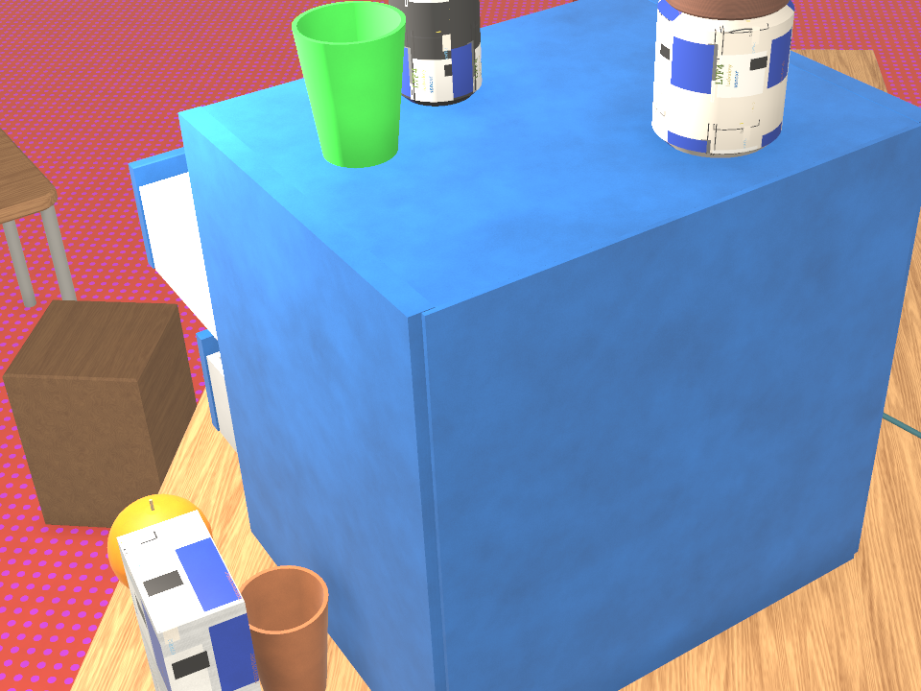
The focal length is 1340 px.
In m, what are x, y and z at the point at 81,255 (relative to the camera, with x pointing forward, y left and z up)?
(3.301, 0.937, 0.221)

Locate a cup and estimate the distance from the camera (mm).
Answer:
(353, 79), 793 mm

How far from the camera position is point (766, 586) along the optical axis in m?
1.025

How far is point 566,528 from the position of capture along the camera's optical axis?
851mm

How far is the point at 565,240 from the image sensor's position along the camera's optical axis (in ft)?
2.473

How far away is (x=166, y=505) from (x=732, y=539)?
0.436 meters

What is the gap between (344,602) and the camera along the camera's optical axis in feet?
3.177

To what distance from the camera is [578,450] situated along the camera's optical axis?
0.820 metres

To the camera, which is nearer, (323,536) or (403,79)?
(403,79)

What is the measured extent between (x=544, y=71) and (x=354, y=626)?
0.420m

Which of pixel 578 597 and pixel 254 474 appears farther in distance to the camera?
pixel 254 474

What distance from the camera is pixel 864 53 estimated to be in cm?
189.3

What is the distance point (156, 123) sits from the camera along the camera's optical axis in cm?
390.3

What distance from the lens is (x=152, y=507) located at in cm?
104.3

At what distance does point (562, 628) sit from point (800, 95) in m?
0.392

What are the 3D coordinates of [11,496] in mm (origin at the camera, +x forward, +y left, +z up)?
(2571, 864, -291)

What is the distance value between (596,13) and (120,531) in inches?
21.41

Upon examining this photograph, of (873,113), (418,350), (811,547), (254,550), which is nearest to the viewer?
(418,350)
